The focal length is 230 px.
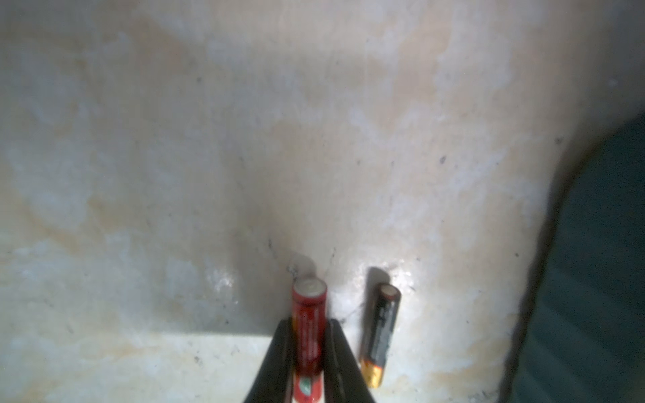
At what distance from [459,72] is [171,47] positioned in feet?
0.301

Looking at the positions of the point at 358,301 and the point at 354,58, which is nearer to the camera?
the point at 354,58

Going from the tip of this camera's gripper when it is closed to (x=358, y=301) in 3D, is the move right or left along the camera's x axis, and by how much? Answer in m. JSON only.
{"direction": "right", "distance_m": 0.019}

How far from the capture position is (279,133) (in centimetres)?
7.7

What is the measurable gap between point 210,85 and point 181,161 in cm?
2.5

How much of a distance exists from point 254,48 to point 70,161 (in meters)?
0.070

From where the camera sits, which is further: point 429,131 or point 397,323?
point 397,323

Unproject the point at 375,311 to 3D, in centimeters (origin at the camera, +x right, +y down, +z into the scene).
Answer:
(2.4, 4.1, 9.0)

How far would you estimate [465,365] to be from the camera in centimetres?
10.9

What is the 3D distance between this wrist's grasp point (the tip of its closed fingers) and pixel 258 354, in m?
0.028

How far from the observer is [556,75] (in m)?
0.077

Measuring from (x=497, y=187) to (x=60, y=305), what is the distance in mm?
174

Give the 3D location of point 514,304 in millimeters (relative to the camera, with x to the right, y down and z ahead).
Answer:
(90, 43, 101)

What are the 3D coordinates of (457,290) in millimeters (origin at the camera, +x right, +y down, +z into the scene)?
(62, 36, 97)

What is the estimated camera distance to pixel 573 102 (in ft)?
0.261

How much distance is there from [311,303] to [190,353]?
0.200ft

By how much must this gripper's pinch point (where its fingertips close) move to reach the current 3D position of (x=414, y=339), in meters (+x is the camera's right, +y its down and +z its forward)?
(0.046, 0.008, 0.008)

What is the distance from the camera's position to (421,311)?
0.325 ft

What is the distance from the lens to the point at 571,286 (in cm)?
8.1

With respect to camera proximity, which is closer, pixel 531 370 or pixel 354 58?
pixel 354 58

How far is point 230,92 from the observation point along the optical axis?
0.073 m

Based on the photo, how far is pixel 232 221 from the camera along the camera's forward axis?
83mm

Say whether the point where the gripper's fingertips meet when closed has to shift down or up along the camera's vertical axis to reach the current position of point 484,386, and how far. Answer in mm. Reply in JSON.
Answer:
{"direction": "down", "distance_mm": 37}

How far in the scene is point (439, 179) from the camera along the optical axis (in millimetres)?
84

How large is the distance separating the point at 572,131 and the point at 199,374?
0.575 feet
